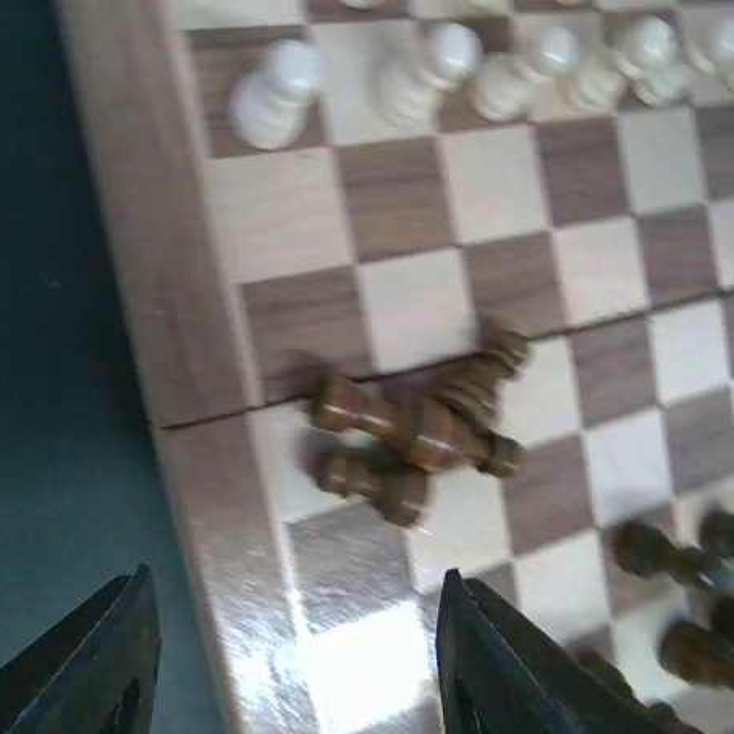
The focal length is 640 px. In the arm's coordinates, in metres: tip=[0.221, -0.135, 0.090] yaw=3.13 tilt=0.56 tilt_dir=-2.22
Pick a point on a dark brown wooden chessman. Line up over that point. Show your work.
Dark brown wooden chessman: at (421, 429)
Spot straight below the gripper: (217, 531)
Offset right in the picture ≈ 0.045 m
Offset up in the picture ≈ 0.025 m
Picture right, in the arm's axes = (cos(yaw), sin(yaw)) = (cos(3.13), sin(3.13)) = (-1.000, 0.012)
Picture up, in the arm's axes = (-sin(yaw), cos(yaw)) = (-0.012, -1.000)
Move = offset right * picture right + offset up * picture up = 0.045 * (-1.000, 0.012) + 0.025 * (-0.012, -1.000) = (-0.045, -0.024) m
Target = tip + move = (0.221, -0.135) + (-0.045, -0.024) = (0.176, -0.159) m
Length of the move = sqrt((-0.045)^2 + (-0.024)^2) = 0.051 m
Lined up already (within 0.02 m)? 0.051 >= 0.02, so no
